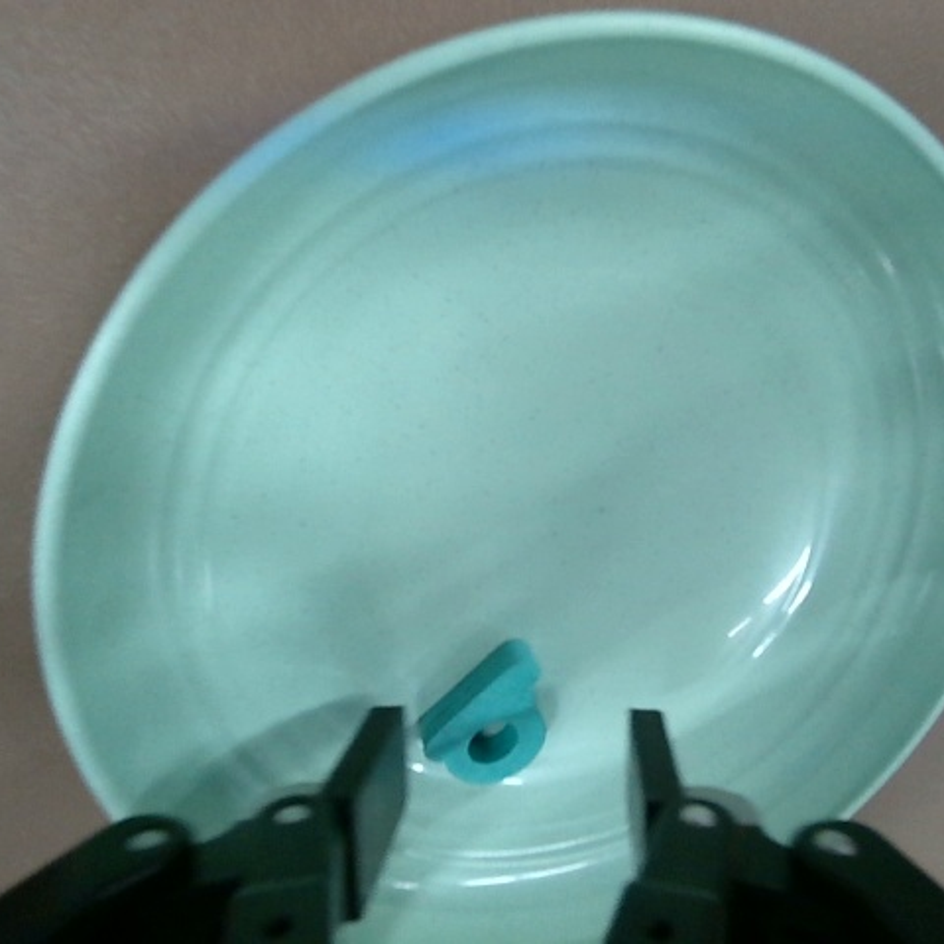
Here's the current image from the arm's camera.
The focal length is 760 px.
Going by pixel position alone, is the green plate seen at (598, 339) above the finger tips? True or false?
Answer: true
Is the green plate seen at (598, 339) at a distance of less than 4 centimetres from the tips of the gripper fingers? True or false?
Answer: false
